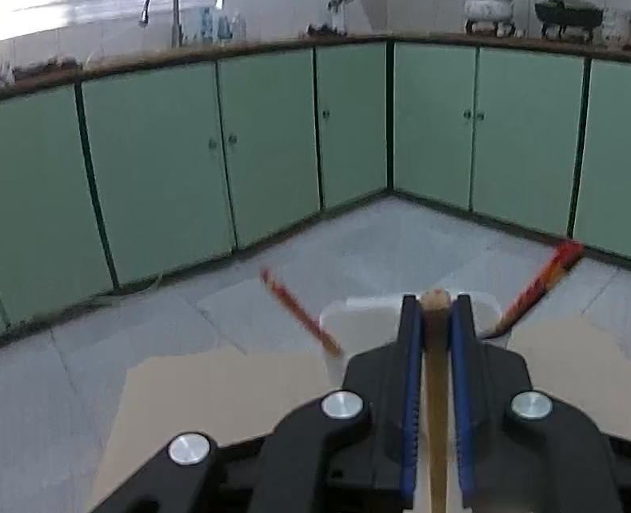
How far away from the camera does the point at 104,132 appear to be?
141.8 cm

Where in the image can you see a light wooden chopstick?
(437, 453)

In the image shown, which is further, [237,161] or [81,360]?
[237,161]

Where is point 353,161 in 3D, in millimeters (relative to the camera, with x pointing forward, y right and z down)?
(2139, 162, -418)

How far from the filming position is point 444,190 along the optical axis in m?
2.088

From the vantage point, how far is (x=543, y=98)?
154.5 centimetres

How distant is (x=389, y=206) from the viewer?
89.49 inches

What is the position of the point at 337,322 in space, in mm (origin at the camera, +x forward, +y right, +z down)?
(414, 17, 56)

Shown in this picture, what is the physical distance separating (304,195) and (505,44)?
0.996 m

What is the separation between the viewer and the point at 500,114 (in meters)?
1.718

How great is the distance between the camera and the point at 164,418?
473 mm

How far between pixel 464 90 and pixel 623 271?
94.7 cm

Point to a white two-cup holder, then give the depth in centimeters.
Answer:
(353, 317), 41.6 centimeters

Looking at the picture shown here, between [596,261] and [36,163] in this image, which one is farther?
[596,261]

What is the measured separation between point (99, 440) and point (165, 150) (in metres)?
0.922

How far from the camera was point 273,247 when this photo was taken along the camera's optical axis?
77.39 inches

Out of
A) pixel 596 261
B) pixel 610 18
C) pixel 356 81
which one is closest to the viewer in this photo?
pixel 610 18

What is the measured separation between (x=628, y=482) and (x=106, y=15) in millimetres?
2169

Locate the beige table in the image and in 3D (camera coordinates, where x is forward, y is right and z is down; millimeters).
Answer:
(225, 405), at (488, -98, 153)

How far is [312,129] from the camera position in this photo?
192.5cm
